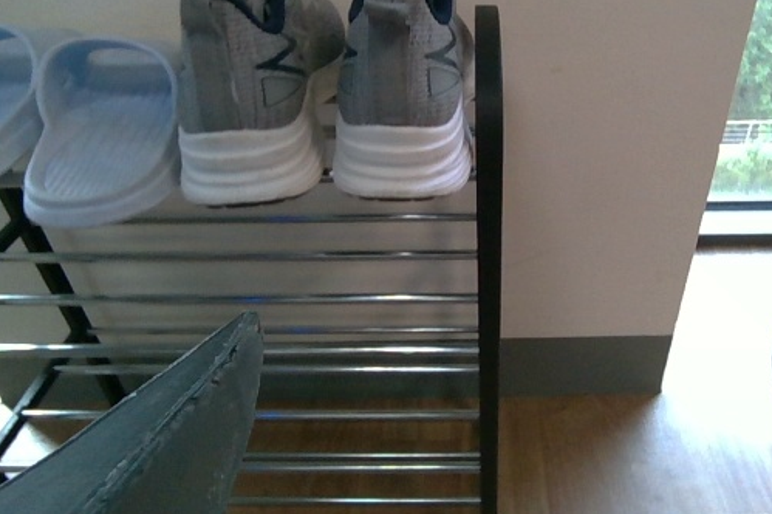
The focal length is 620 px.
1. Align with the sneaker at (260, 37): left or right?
left
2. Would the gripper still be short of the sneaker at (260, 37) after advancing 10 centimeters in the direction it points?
yes
